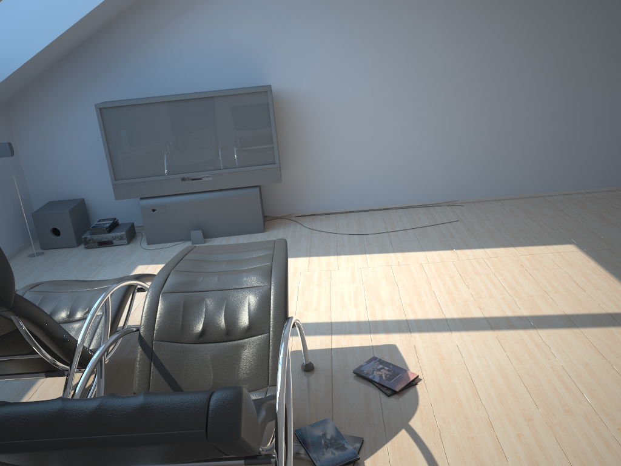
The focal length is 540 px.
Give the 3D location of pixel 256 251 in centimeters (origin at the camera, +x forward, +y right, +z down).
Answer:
(304, -30, 10)

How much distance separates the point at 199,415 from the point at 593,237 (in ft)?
14.0

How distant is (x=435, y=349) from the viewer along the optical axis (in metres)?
3.19

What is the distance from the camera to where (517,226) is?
5.04 metres

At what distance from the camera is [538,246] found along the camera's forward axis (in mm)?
4524

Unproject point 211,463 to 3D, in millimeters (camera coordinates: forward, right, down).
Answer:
(1747, -320, 748)

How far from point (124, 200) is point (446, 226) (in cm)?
350

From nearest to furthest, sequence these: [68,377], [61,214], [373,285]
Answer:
[68,377] < [373,285] < [61,214]

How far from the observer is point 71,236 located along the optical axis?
18.6 feet

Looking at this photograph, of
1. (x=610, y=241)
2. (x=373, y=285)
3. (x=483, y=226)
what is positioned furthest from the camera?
(x=483, y=226)

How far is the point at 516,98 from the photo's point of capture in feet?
18.1

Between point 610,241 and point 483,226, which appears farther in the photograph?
point 483,226

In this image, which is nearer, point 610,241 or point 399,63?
point 610,241

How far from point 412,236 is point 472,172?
1.28 meters

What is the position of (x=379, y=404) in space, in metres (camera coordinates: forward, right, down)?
(2.75, 0.35, 0.88)

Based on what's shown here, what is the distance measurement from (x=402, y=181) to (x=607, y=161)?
2168mm

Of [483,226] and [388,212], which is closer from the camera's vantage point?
[483,226]

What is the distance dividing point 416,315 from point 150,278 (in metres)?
1.79

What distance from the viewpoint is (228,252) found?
3.14m

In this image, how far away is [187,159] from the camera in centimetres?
535

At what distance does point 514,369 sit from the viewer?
2.93 m

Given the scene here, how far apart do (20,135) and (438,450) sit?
5408 mm

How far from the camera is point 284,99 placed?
18.3ft
